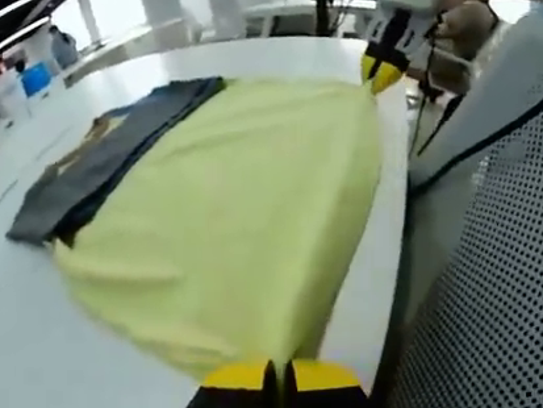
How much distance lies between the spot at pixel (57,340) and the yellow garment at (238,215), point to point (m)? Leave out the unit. 0.160
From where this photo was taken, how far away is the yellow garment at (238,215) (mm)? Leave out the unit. 185
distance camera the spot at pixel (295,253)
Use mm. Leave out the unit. 152
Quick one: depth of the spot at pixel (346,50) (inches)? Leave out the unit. 18.4
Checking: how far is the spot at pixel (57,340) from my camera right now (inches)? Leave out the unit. 5.3
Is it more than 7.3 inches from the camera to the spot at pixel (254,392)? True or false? false
